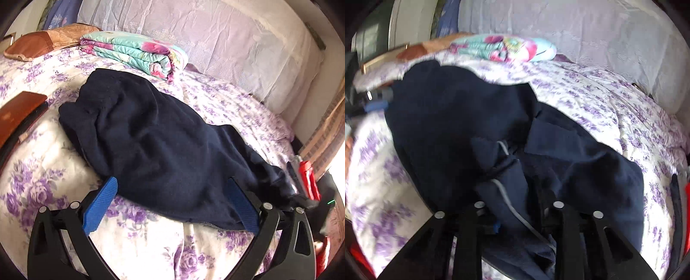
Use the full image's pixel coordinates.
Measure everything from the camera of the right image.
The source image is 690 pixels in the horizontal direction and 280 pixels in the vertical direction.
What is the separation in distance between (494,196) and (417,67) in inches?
13.38

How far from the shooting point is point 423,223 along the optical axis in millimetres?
78

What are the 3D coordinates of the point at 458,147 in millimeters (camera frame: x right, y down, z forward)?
(-64, 1, 133)

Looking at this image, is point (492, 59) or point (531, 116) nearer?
point (531, 116)

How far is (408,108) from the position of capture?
158mm

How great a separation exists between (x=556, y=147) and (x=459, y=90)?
7.21 inches

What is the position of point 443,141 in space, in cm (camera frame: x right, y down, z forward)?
(-8.6, -0.7, 13.6)

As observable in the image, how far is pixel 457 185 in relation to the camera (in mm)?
107

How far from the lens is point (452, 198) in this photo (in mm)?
99

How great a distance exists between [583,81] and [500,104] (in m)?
0.49

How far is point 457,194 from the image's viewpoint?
103 mm

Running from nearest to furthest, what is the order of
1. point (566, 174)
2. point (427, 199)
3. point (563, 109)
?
point (427, 199), point (566, 174), point (563, 109)

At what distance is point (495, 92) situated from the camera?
0.731 ft

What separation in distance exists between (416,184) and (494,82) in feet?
0.92

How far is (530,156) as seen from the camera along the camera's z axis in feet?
0.46

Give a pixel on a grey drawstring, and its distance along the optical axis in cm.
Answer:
[509, 205], 9.0 cm

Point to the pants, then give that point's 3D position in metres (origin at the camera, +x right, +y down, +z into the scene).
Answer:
(456, 120), at (-0.082, -0.035, 0.162)

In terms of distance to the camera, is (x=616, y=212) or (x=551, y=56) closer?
(x=616, y=212)

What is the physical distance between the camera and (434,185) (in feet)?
0.34
